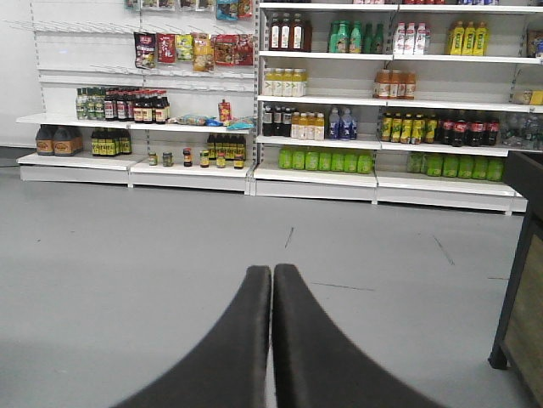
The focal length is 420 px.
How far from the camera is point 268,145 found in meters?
3.303

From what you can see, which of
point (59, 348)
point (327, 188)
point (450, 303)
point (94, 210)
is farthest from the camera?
point (327, 188)

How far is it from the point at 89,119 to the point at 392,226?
2329 mm

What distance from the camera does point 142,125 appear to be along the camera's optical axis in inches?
120.99

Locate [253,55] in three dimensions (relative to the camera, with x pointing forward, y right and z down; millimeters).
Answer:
(3104, -114, -989)

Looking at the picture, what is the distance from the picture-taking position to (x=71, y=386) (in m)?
1.311

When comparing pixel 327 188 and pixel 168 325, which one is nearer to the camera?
pixel 168 325

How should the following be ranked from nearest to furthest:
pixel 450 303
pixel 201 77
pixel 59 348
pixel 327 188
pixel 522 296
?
pixel 522 296, pixel 59 348, pixel 450 303, pixel 327 188, pixel 201 77

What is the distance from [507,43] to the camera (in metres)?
2.851

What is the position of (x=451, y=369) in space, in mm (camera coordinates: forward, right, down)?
(1422, 615, 603)

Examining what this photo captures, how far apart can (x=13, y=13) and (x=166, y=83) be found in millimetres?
1253

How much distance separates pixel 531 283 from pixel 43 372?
1527mm

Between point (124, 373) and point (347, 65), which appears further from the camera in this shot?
point (347, 65)

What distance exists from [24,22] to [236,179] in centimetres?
203.4

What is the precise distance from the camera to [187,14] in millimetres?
3107

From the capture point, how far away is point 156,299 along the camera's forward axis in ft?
5.793

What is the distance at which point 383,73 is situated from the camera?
9.470 feet

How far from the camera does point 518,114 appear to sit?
9.600ft

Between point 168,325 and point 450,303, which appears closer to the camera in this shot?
point 168,325

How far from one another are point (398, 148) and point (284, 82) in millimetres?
894

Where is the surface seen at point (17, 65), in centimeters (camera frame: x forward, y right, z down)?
(335.7, -198.4, -98.8)

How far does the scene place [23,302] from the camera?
1.729 meters

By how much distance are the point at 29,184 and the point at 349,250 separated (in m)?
2.417
